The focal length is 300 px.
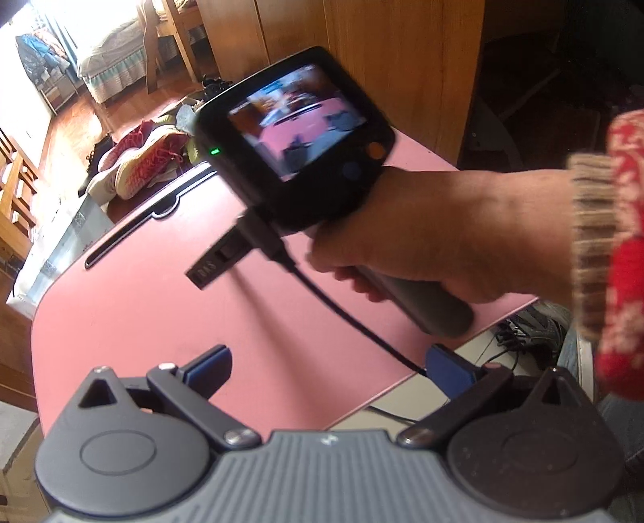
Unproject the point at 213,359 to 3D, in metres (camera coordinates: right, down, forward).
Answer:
(-0.050, 0.035, 0.119)

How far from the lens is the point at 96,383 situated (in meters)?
0.074

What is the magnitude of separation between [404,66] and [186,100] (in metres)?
0.890

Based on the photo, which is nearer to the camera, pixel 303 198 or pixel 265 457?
pixel 265 457

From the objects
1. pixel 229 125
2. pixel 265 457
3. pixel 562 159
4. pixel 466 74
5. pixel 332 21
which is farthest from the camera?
pixel 562 159

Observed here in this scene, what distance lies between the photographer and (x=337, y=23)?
1.032 feet

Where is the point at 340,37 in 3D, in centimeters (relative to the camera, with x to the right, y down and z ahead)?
(1.7, -35.2, 33.3)

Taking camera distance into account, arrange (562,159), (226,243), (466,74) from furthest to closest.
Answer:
(562,159), (466,74), (226,243)

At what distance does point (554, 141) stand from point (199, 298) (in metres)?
0.679

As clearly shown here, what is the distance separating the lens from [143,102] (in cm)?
127.8

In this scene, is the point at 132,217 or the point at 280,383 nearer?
the point at 280,383

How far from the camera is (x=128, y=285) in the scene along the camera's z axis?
284mm

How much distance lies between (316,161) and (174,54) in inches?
84.59

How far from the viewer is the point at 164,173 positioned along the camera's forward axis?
773 mm

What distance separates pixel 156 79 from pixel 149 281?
5.756ft

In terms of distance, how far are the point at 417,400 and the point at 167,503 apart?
0.468 metres

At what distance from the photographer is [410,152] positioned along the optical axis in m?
0.323

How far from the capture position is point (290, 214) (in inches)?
5.23

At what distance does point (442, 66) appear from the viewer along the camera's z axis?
268mm

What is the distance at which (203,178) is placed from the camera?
349 millimetres

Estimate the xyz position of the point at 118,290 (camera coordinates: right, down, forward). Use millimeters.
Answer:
(-242, 14, 283)

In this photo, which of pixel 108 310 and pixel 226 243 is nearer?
pixel 226 243
